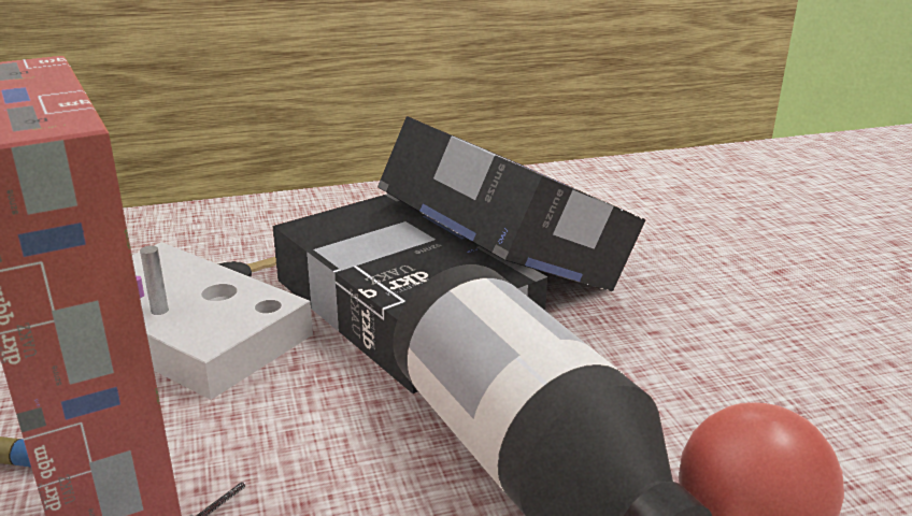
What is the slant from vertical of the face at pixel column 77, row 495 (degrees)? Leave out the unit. 0
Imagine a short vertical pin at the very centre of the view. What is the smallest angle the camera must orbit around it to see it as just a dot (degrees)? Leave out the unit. 63
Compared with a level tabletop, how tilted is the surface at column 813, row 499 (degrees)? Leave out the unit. 63
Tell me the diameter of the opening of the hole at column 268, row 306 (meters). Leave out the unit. 0.014
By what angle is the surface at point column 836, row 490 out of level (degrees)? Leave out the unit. 67
